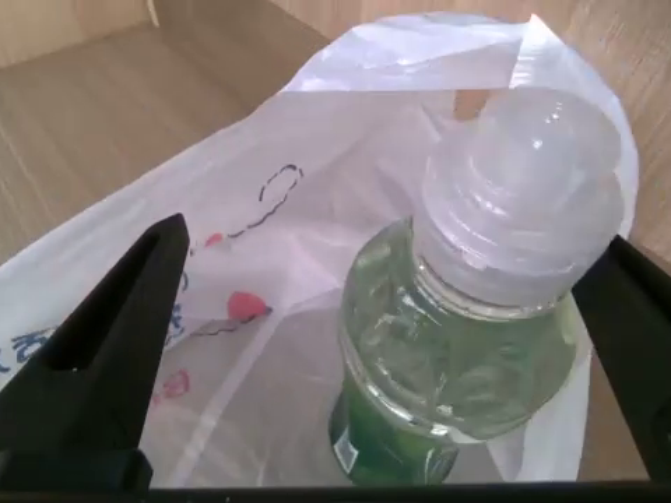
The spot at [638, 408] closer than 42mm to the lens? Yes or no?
No
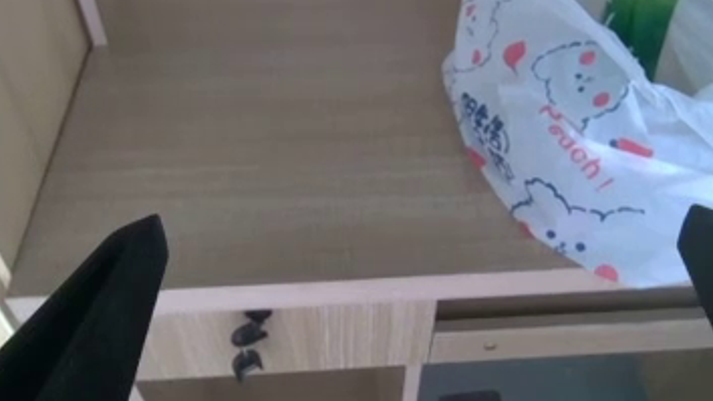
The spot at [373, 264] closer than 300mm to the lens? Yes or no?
No
